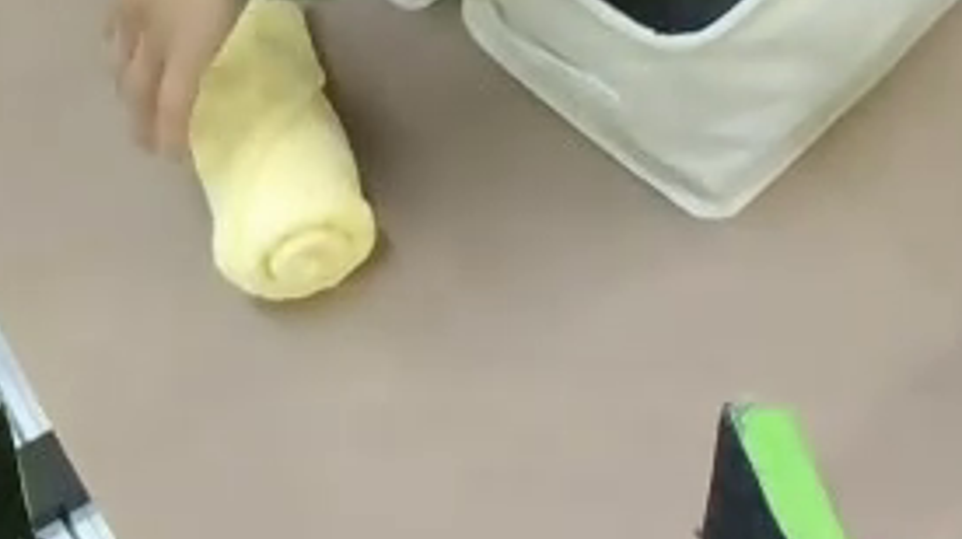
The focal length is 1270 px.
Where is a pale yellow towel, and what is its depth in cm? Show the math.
Pixel: (274, 155)
Opposite edges: (201, 174), (340, 127)
Span in the image = sqrt((340 - 201)^2 + (174 - 127)^2) = 147 px
True span: about 7.8 cm
Distance = focal length * true span / span in the image = 1270 * 7.8 / 147 = 67.4 cm
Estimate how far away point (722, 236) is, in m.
0.614
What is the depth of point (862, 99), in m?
0.627
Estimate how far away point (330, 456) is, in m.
0.620
